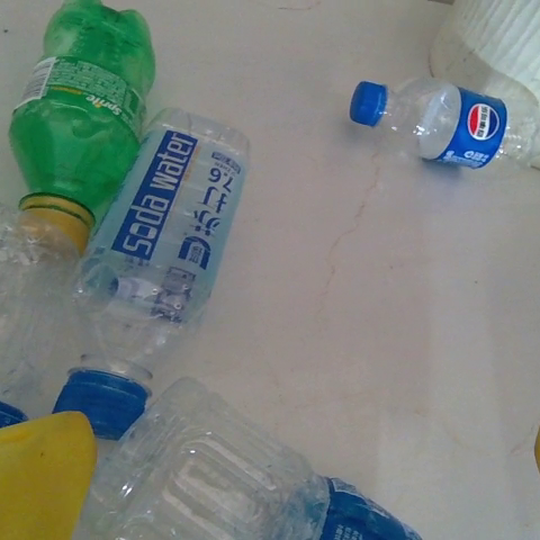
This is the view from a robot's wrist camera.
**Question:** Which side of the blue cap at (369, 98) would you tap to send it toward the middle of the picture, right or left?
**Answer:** right

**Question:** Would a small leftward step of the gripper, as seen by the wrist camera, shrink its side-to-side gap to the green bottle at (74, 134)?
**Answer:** yes

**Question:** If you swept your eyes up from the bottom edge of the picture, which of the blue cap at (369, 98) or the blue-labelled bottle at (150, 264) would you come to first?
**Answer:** the blue-labelled bottle

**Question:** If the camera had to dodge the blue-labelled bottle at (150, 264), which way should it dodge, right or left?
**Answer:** right

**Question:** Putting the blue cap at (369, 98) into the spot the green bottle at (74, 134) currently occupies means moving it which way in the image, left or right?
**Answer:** left

